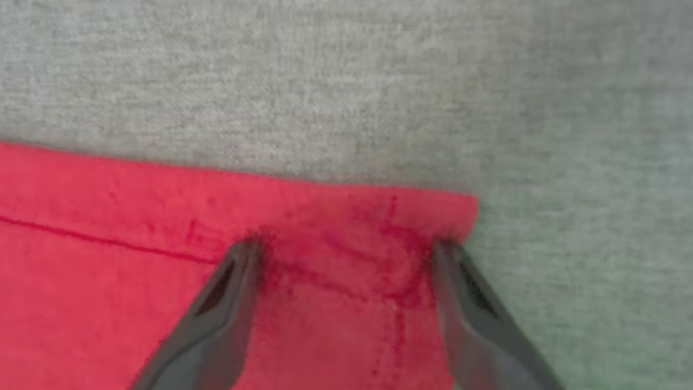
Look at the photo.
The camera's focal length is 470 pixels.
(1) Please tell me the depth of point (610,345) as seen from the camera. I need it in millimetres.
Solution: The depth is 87mm.
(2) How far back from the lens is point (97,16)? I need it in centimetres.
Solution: 10.3cm.
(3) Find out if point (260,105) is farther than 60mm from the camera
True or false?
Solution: True.
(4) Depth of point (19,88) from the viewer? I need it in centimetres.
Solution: Around 10.7cm.
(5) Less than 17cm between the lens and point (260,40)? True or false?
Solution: True.
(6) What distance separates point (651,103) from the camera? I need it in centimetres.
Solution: Roughly 8.4cm.
